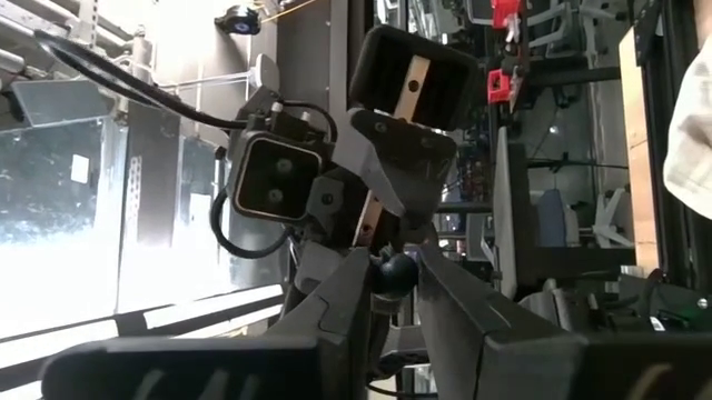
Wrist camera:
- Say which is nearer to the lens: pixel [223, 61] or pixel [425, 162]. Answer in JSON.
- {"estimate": "pixel [425, 162]"}
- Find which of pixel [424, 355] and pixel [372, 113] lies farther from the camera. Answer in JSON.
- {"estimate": "pixel [424, 355]"}
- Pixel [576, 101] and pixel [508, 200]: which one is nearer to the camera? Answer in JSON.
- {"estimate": "pixel [508, 200]"}
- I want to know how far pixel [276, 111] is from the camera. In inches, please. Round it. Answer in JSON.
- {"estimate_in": 8}
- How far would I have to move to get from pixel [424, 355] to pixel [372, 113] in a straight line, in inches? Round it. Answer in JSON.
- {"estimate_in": 15}
